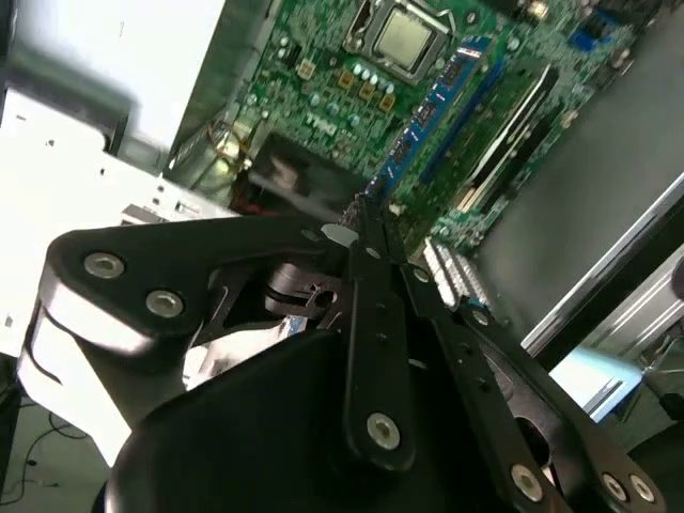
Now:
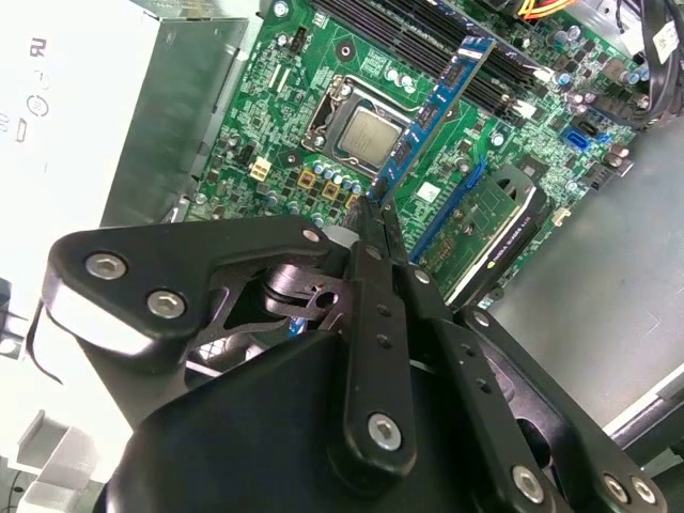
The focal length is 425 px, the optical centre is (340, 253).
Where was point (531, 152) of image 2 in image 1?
[542, 56]
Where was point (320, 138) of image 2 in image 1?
[359, 41]
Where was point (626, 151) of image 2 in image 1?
[627, 52]
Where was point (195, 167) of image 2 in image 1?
[246, 71]
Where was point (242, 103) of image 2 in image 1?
[292, 7]
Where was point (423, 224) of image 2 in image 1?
[447, 126]
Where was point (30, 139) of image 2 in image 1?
out of view
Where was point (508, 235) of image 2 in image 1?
[525, 110]
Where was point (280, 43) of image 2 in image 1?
out of view
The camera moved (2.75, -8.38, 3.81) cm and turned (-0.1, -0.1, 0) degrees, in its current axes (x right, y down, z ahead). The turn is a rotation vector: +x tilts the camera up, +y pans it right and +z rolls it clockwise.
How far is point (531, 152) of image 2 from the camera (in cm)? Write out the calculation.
Match in image 1: (542, 56)
Lens distortion: small
With the camera's turn undone = (542, 56) rotated by (0.1, 0.1, 0) degrees = (543, 55)
Shift in y = 55 - 152 = -97 px
Pixels from centre = 55 - 253 = -198 px
Depth = (focal length * move down - pixels from centre * move ahead) / shift = (425 * (-8.38) - (-198) * 3.81) / (-97) = (-3561.5 - (-754.38)) / (-97) = -2807.12 / (-97) = 28.9 cm
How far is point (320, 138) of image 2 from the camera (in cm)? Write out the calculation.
Match in image 1: (359, 41)
Lens distortion: small
With the camera's turn undone = (359, 41) rotated by (0.1, 0.1, 0) degrees = (360, 40)
Shift in y = 40 - 138 = -98 px
Pixels from centre = 40 - 253 = -213 px
Depth = (focal length * move down - pixels from centre * move ahead) / shift = (425 * (-8.38) - (-213) * 3.81) / (-98) = (-3561.5 - (-811.53)) / (-98) = -2749.97 / (-98) = 28.1 cm
